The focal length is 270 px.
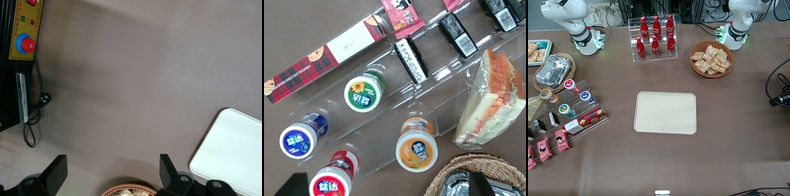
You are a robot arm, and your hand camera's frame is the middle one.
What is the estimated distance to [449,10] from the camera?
1.635ft

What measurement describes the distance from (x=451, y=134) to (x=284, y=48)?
0.400 metres

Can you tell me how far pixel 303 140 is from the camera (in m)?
0.435

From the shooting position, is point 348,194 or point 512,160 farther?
point 512,160

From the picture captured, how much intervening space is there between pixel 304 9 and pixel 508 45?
0.416 meters

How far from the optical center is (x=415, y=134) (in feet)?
1.172

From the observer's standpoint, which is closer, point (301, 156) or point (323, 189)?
point (323, 189)

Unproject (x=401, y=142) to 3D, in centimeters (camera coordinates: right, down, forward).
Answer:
(0.9, 5.7, 36.1)

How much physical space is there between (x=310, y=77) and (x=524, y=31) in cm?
40.2

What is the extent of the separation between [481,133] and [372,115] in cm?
25.0

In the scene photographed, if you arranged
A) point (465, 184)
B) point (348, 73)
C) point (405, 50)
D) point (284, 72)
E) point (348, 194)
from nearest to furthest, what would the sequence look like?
point (348, 194)
point (405, 50)
point (284, 72)
point (465, 184)
point (348, 73)

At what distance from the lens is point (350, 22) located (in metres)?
0.559

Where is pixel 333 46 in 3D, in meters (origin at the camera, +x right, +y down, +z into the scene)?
(-0.102, -0.087, 0.459)

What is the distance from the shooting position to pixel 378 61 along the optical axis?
0.550 metres

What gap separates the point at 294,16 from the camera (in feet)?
1.862

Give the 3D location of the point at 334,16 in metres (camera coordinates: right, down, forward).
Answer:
(-0.124, -0.168, 0.560)

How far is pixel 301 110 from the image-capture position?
59.8 centimetres

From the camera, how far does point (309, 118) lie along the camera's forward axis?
19.04 inches

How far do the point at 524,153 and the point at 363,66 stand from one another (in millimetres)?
393

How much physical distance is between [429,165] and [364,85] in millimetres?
147

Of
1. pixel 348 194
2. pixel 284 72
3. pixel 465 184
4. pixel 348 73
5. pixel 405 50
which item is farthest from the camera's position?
pixel 348 73

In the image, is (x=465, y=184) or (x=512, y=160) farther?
(x=512, y=160)

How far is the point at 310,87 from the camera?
0.580 meters
